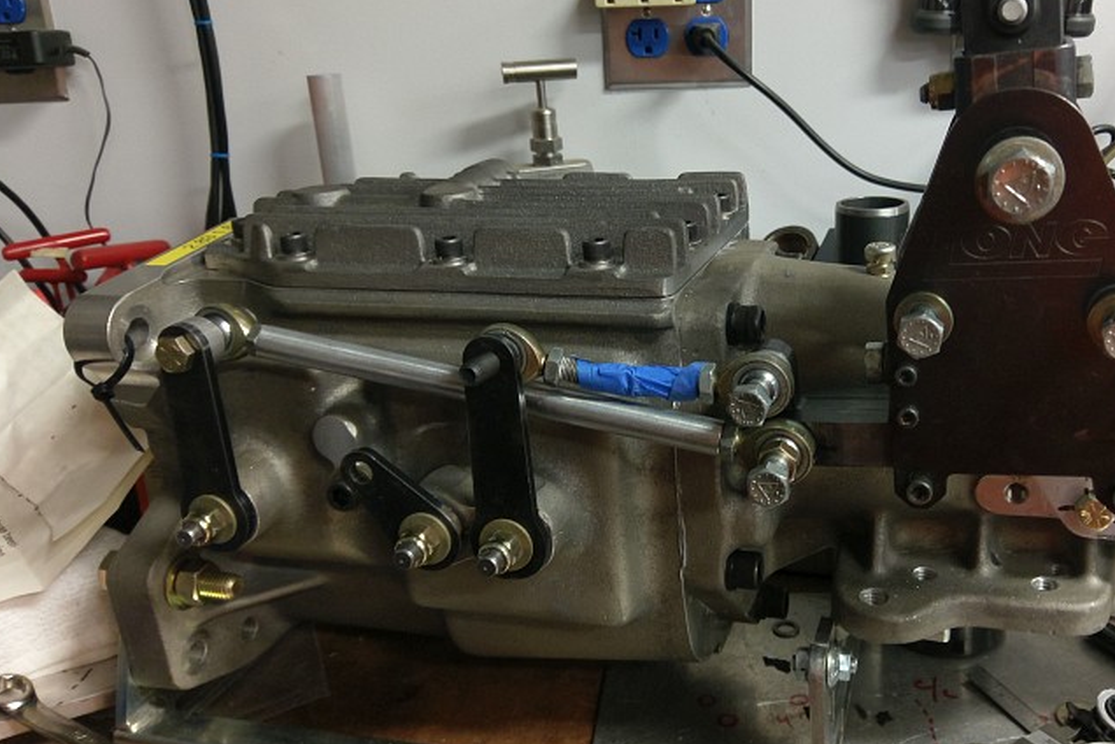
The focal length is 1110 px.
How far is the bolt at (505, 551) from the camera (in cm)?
46.0
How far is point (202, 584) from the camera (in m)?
0.49
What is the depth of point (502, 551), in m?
0.45
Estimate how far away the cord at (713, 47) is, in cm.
84.8
